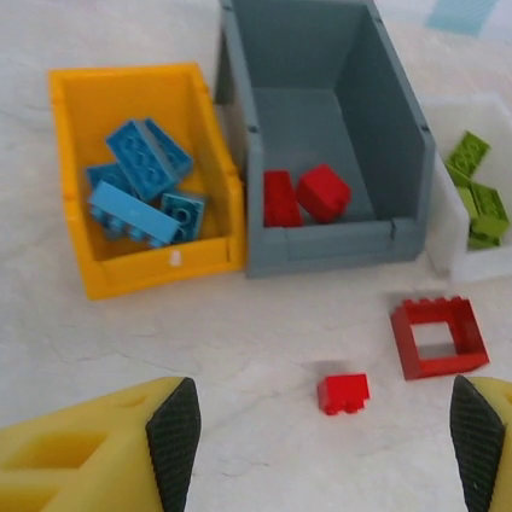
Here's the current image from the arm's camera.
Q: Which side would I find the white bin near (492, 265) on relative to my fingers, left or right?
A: right
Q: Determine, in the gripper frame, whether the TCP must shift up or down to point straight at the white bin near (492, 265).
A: down
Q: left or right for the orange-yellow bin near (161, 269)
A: left
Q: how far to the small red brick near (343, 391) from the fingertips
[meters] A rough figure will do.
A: 0.27 m
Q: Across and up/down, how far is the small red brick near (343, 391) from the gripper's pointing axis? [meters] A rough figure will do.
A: right: 0.02 m and down: 0.19 m
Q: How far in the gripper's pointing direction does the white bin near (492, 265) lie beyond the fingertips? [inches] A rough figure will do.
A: 12 in
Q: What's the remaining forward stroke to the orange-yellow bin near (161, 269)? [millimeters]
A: 233 mm
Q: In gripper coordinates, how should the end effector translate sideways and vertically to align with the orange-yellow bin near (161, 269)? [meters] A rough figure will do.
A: left: 0.12 m and down: 0.11 m
